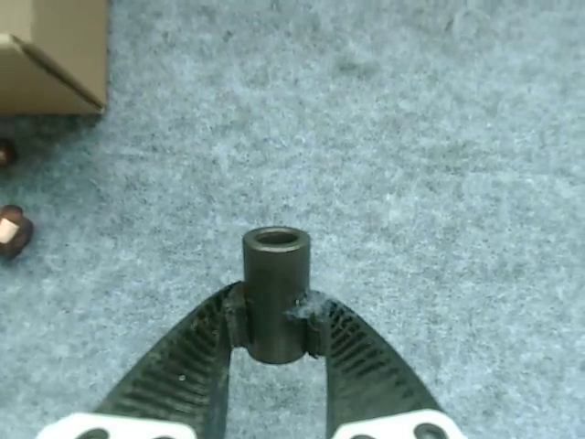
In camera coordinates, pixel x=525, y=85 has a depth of 17 cm.
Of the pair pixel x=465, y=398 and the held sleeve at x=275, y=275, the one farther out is pixel x=465, y=398.
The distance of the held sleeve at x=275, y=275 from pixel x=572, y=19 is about 17 cm.
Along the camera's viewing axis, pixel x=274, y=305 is 11 cm out.
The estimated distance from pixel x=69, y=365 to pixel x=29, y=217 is 6 cm.
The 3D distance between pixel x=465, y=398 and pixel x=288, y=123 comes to 13 cm.
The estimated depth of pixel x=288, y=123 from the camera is 16 cm.
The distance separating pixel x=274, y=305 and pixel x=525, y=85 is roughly 14 cm.
